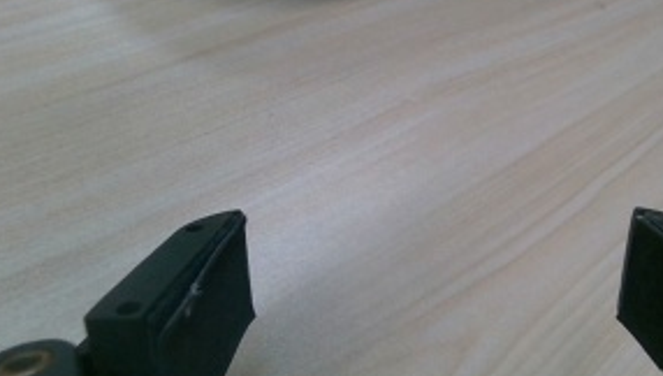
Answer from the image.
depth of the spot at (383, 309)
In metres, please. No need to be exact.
0.14 m

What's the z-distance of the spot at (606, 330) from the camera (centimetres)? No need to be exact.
15 cm

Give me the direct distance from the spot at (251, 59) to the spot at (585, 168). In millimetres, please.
127 mm

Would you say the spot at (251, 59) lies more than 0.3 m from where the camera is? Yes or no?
no

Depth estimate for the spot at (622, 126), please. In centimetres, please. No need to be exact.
20 cm

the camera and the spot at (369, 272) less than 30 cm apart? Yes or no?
yes

